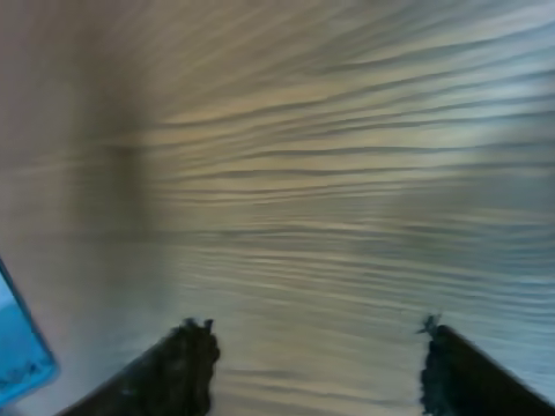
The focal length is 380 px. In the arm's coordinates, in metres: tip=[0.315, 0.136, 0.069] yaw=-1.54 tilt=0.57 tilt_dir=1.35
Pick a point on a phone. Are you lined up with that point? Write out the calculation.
Phone: at (7, 364)
Spot straight below the gripper: (422, 243)
Offset right in the picture: about -0.185 m
Offset up in the picture: about -0.077 m
Picture right, in the arm's axes = (cos(yaw), sin(yaw)) = (cos(-1.54), sin(-1.54)) = (0.031, -1.000)
Picture up, in the arm's axes = (-sin(yaw), cos(yaw)) = (1.000, 0.031)
Move = offset right * picture right + offset up * picture up = -0.185 * (0.031, -1.000) + (-0.077) * (1.000, 0.031) = (-0.083, 0.183) m
Target = tip + move = (0.315, 0.136) + (-0.083, 0.183) = (0.232, 0.319) m
Length of the move = sqrt((-0.083)^2 + 0.183^2) = 0.201 m
Lined up (within 0.02 m)? 0.201 >= 0.02, so no
